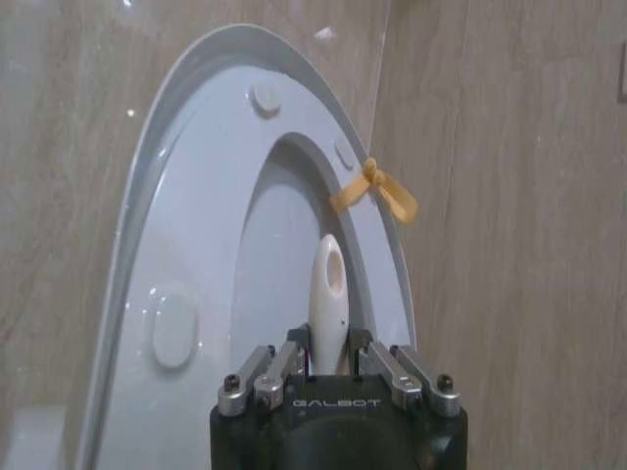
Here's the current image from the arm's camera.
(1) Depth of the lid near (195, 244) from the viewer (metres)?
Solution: 0.265
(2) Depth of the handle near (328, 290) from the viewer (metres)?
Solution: 0.187
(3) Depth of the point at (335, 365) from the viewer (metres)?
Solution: 0.182
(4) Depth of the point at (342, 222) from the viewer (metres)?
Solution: 0.423
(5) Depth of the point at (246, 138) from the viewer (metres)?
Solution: 0.332
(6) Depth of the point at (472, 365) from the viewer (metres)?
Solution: 0.660
